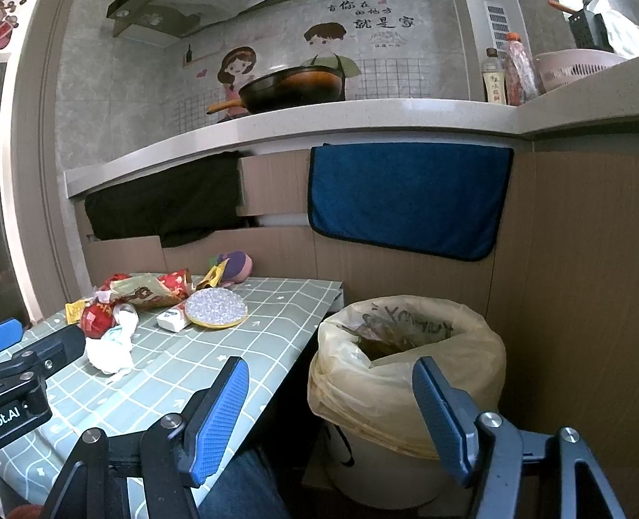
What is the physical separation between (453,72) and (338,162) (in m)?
0.76

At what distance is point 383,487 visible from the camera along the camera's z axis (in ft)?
1.00

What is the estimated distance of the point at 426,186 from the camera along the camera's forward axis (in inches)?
19.89

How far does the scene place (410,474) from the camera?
283 millimetres

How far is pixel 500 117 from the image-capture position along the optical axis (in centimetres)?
40.6

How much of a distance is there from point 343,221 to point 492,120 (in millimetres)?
345

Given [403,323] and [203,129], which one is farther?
[203,129]

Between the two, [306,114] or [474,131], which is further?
[306,114]

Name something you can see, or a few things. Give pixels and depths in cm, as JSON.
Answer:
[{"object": "bin", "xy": [404, 365], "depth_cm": 27.5}]

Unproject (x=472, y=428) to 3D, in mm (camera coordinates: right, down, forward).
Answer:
(42, 46, 64)

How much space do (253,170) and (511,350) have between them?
0.66 metres

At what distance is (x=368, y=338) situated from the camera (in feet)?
1.34

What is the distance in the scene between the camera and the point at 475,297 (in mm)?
541

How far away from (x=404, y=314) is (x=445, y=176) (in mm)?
262

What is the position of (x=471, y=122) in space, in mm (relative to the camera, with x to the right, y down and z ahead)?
(261, -245, 428)

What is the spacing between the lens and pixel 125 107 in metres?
1.00

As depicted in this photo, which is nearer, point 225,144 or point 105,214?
point 225,144

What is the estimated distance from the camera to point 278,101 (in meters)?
0.75
